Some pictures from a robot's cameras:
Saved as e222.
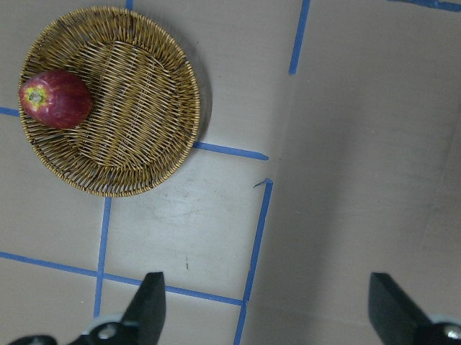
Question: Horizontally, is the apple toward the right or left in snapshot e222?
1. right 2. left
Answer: 2.

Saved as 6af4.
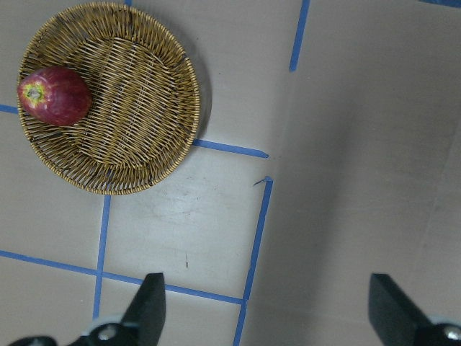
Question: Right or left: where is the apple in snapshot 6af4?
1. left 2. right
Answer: 1.

